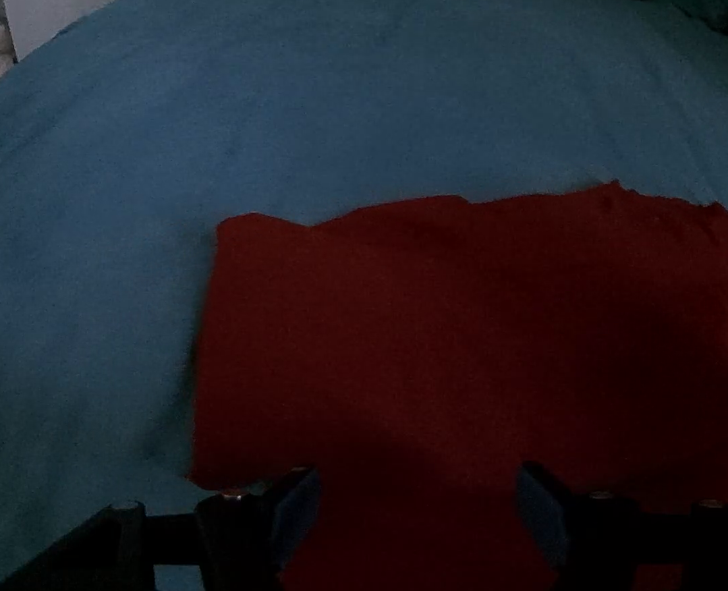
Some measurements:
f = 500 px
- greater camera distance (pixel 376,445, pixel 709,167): pixel 709,167
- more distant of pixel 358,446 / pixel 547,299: pixel 547,299
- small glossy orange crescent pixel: no small glossy orange crescent in view
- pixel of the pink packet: pink packet not visible
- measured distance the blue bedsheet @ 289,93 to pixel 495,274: 22.4 cm
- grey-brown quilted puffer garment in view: N
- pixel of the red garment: 492,310
